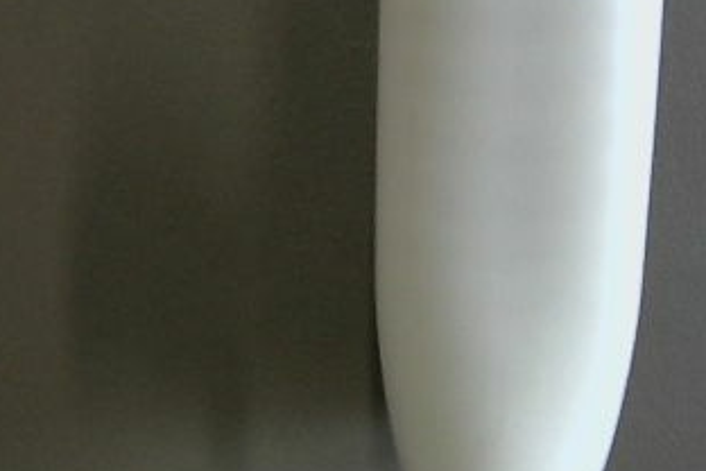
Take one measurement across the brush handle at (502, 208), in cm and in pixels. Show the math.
Actual span ≈ 3.8 cm
Edge pixels: (379, 202), (645, 215)
Span in pixels = √((645 − 379)² + (215 − 202)²) = 266 px
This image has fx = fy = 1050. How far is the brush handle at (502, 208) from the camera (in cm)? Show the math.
Depth = focal length × actual span ÷ span in pixels = 1050 × 3.8 ÷ 266 = 15.0 cm
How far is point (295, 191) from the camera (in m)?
0.21
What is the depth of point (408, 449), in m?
0.14
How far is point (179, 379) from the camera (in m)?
0.21
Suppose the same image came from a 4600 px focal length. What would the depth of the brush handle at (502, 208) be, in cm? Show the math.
Depth = focal length × actual span ÷ span in pixels = 4600 × 3.8 ÷ 266 = 65.7 cm
